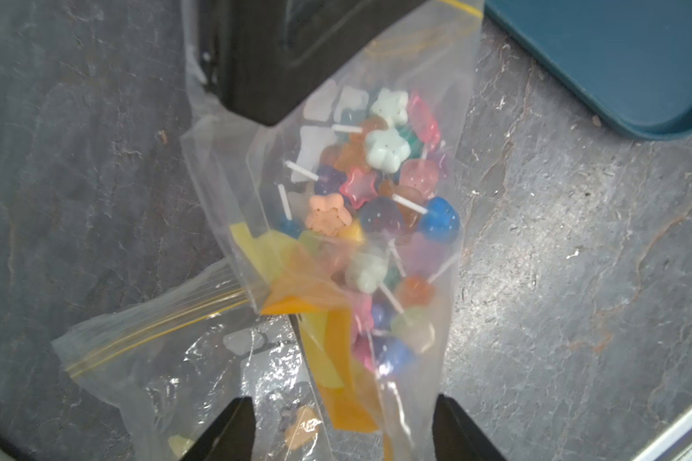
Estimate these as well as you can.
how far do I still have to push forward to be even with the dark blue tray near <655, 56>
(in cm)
12.9
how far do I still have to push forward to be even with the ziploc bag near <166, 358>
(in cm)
10.0
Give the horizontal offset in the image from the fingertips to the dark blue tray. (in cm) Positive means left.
-17.4
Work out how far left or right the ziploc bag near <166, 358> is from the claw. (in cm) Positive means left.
13.2
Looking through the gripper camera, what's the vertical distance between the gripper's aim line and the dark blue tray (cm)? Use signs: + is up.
10.4
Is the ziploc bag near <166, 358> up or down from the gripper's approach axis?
down
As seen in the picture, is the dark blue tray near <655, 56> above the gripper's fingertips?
yes
